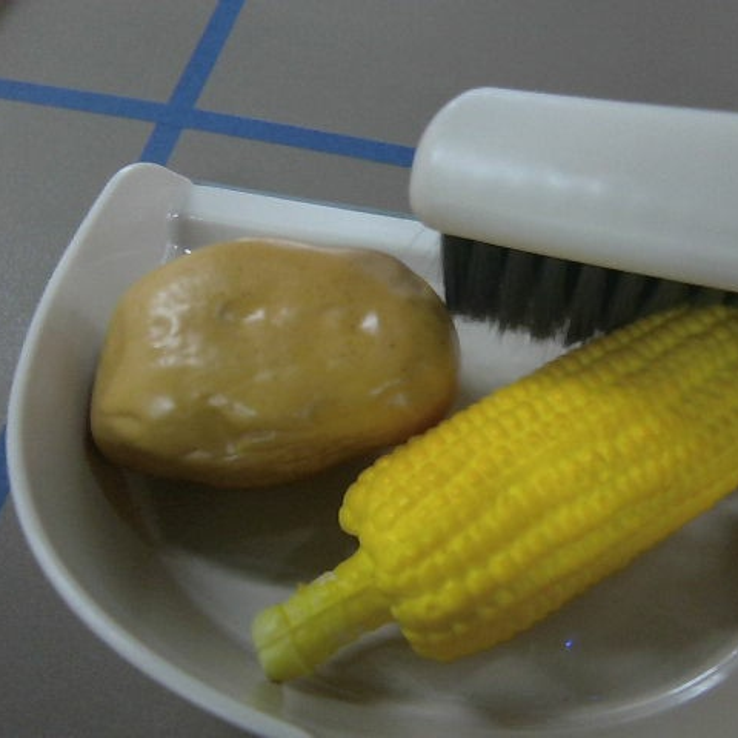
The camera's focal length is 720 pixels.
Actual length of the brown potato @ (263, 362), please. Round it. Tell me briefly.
About 9 centimetres.
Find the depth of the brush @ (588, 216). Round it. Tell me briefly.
Close to 13 centimetres.
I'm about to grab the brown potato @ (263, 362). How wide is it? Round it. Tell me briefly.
That'd be about 6 centimetres.
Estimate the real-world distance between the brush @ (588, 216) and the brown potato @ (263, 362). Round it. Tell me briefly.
~8 centimetres
